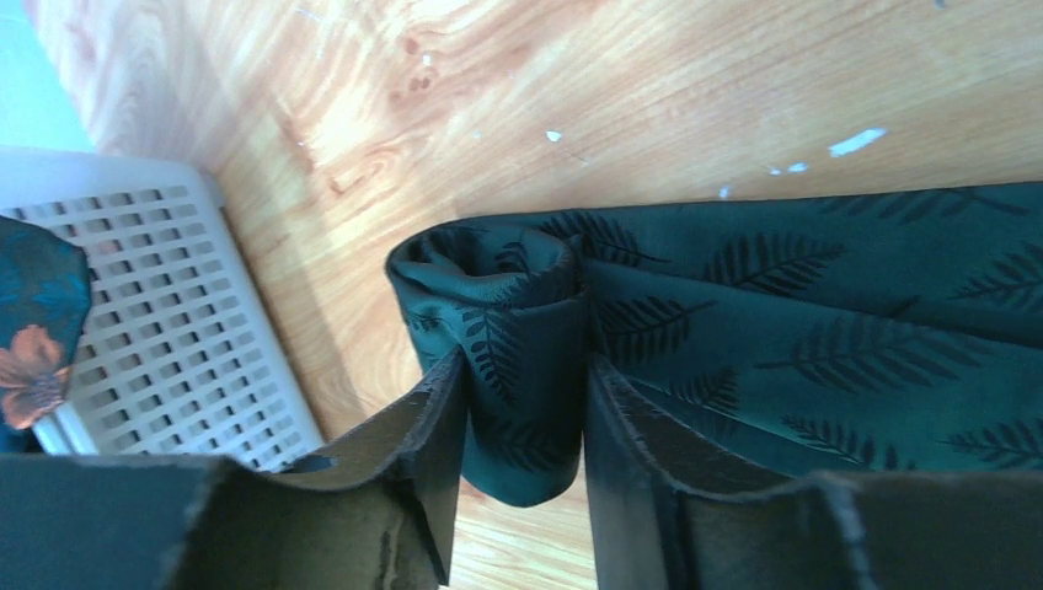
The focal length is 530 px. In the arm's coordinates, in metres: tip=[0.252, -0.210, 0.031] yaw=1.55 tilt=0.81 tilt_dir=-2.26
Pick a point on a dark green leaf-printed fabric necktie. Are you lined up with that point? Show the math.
Dark green leaf-printed fabric necktie: at (819, 325)
Where the gripper would land, going straight down: (567, 336)
Error right in the picture ≈ 0.067 m
Error up in the picture ≈ 0.031 m
Picture right, in the arm's axes = (cos(yaw), sin(yaw)) = (cos(1.55), sin(1.55)) = (0.021, 1.000)
Picture up, in the arm's axes = (-sin(yaw), cos(yaw)) = (-1.000, 0.021)
Move = error right × picture right + error up × picture up = 0.067 × (0.021, 1.000) + 0.031 × (-1.000, 0.021) = (-0.030, 0.068) m
Target = tip + move = (0.252, -0.210) + (-0.030, 0.068) = (0.222, -0.142) m
Distance to move = √((-0.030)² + 0.068²) = 0.074 m
Lined up (within 0.02 m)? 0.074 ≥ 0.02, so no
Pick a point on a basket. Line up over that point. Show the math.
Basket: at (182, 386)
Where the gripper would land, going straight down: (567, 336)
Error right in the picture ≈ -0.186 m
Error up in the picture ≈ -0.070 m
Picture right, in the arm's axes = (cos(yaw), sin(yaw)) = (cos(1.55), sin(1.55)) = (0.021, 1.000)
Picture up, in the arm's axes = (-sin(yaw), cos(yaw)) = (-1.000, 0.021)
Move = error right × picture right + error up × picture up = -0.186 × (0.021, 1.000) + (-0.070) × (-1.000, 0.021) = (0.066, -0.187) m
Target = tip + move = (0.252, -0.210) + (0.066, -0.187) = (0.318, -0.397) m
Distance to move = √(0.066² + (-0.187)²) = 0.198 m
Already lined up (within 0.02 m)? 0.198 ≥ 0.02, so no
